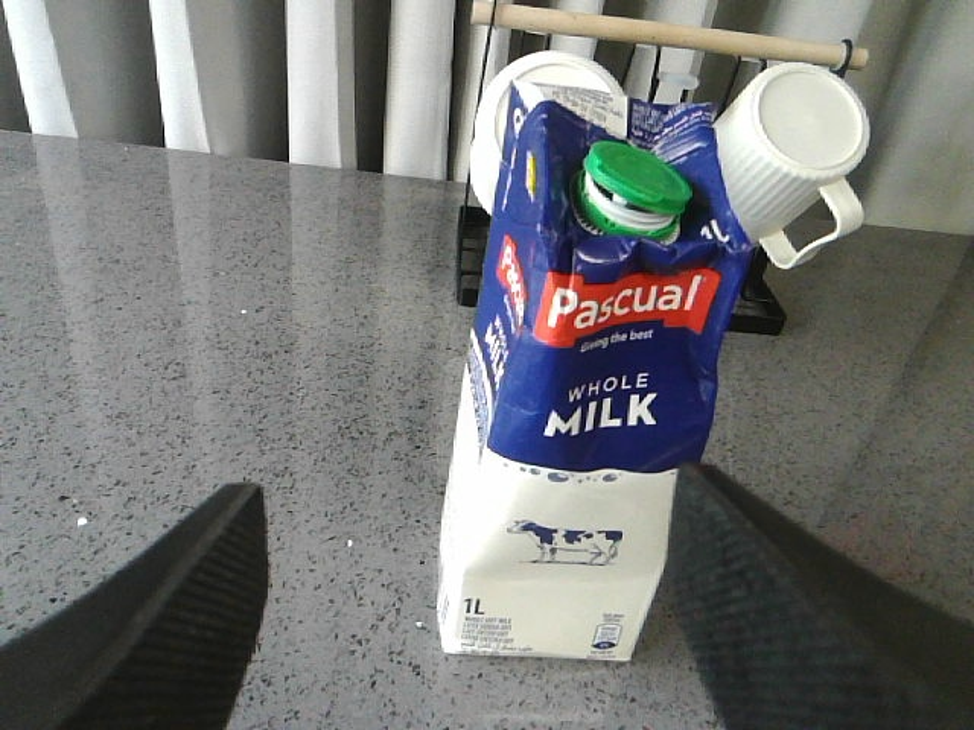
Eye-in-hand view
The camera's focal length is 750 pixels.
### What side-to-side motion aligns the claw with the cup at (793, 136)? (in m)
Right by 0.175 meters

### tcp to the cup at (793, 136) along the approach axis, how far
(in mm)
330 millimeters

